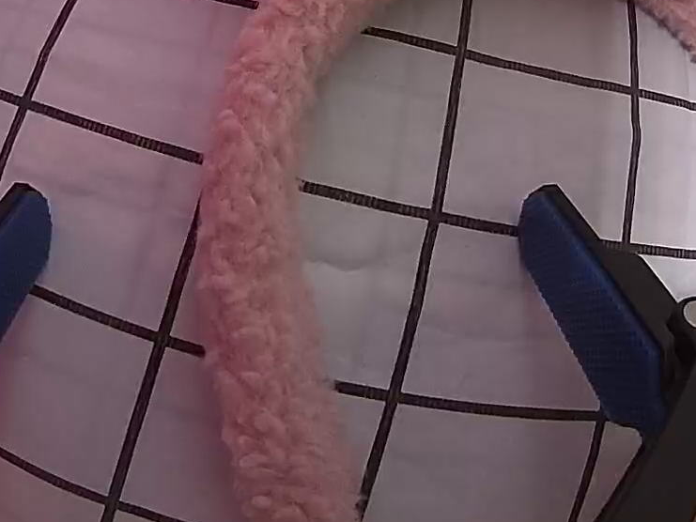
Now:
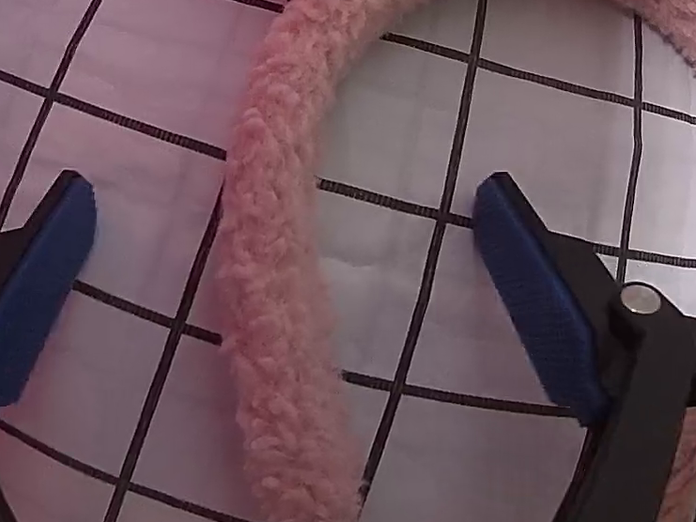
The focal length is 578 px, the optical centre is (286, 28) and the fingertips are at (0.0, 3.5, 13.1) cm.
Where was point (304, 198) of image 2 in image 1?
[285, 202]
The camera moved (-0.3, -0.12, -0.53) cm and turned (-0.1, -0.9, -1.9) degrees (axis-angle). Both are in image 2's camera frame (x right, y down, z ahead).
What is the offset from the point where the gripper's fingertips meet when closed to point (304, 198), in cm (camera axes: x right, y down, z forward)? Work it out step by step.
In image 1: (285, 202)
Lens distortion: small
Without the rotation = (285, 202) rotated by (0.1, 0.9, 1.9) degrees = (288, 201)
Shift in x = 288 - 304 = -16 px
Pixels from centre = 288 - 286 = 2 px
Depth = (focal length * move right - pixels from centre * move ahead) / shift = (578 * (-0.3) - 2 * (-0.53)) / (-16) = (-173.4 - (-1.06)) / (-16) = -172.34 / (-16) = 10.8 cm
Right of the camera = (x - centre x) * depth / focal length = (304 - 286) * 10.8 / 578 = 0.3 cm
Down from the camera = (y - centre y) * depth / focal length = (198 - 28) * 10.8 / 578 = 3.2 cm
Offset = (right, down, depth) - fingertips = (0.3, 3.2, 10.8) - (0.0, 3.5, 13.1) = (0.3, -0.3, -2.3) cm
Between the fingers? yes
